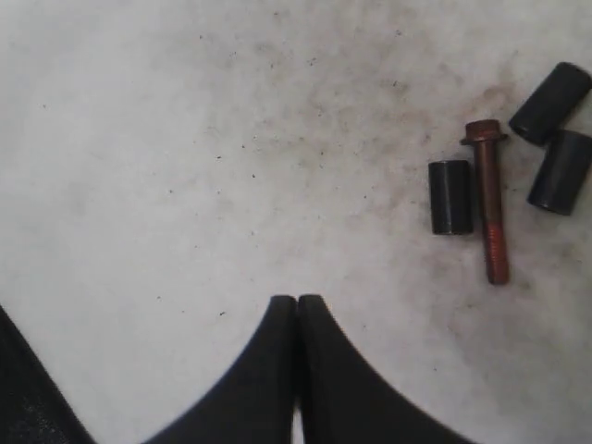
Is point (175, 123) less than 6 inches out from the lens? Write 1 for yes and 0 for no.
0
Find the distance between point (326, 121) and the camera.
9.6 inches
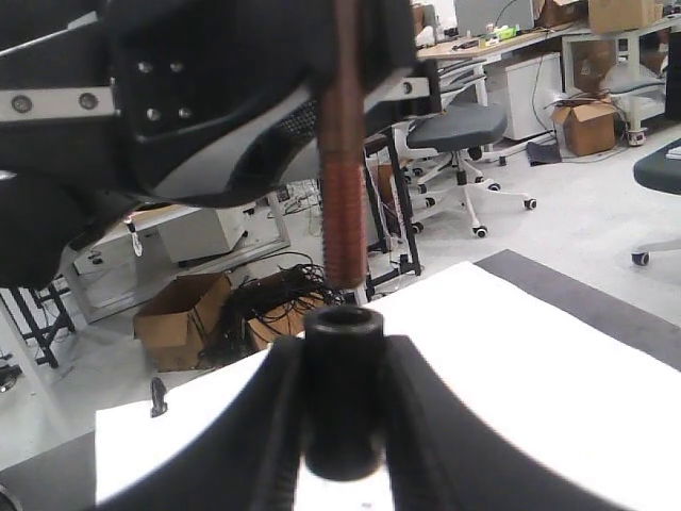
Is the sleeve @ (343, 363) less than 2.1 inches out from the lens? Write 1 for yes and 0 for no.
0
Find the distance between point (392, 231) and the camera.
101.9 inches
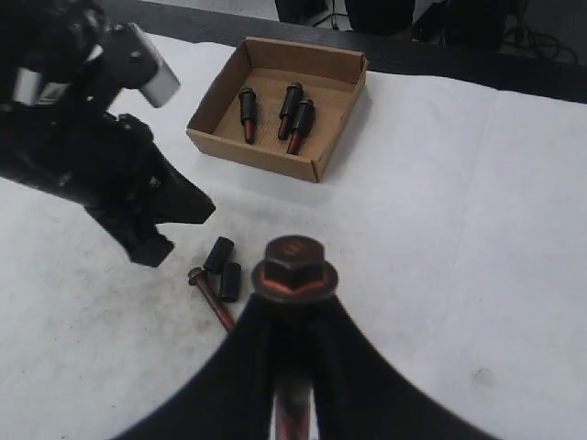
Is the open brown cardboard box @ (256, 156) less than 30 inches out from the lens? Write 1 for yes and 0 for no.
1
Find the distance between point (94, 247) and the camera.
18.9 inches
